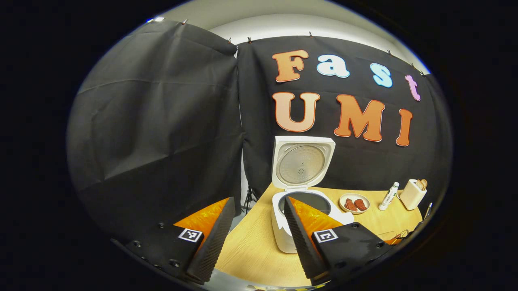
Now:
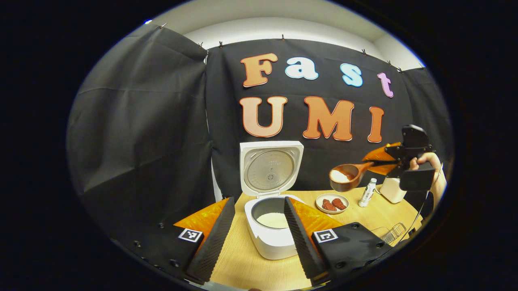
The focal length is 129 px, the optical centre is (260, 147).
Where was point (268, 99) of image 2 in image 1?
[301, 95]
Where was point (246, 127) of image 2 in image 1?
[279, 122]
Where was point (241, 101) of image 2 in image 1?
[274, 95]
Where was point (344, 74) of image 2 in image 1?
[374, 74]
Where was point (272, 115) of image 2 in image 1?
[305, 111]
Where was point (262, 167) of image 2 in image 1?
[294, 160]
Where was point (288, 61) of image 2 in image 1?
[319, 58]
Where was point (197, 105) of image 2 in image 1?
[230, 98]
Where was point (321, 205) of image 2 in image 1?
[344, 205]
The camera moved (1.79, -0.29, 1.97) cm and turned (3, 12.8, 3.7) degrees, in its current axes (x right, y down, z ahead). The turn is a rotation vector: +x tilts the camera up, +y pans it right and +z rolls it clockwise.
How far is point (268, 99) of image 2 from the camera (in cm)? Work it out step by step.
Match in image 1: (301, 95)
Lens distortion: too large to triangulate
Depth by eye ≈ 79.2 cm
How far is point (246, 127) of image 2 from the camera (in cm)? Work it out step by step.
Match in image 1: (279, 122)
Lens distortion: small
With the camera's turn undone = (279, 122) rotated by (-3, -12.8, -3.7) degrees = (249, 129)
Disparity in x = 249 − 246 = 3 px, too small to triangulate
Depth by eye ≈ 87.5 cm
